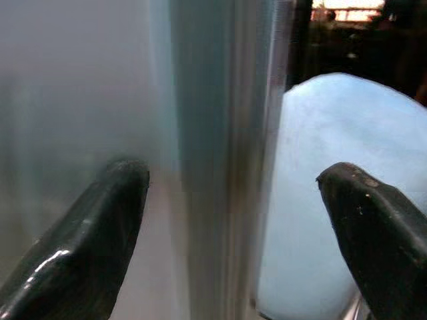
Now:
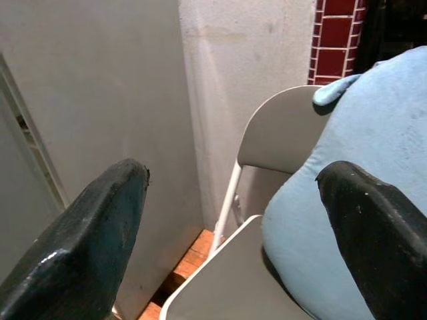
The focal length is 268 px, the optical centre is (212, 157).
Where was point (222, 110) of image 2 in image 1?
hidden
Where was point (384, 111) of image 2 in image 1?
[297, 124]
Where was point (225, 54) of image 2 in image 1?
hidden
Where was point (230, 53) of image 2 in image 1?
hidden
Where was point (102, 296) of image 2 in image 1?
on the gripper
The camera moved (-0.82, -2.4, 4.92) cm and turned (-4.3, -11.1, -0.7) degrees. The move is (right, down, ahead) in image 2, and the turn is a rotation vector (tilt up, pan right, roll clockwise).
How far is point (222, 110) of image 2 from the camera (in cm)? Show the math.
In image 1: hidden, so can't triangulate
Depth by eye ≈ 77.1 cm
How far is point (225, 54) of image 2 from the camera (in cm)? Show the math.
In image 1: hidden, so can't triangulate
Depth by eye ≈ 68.0 cm
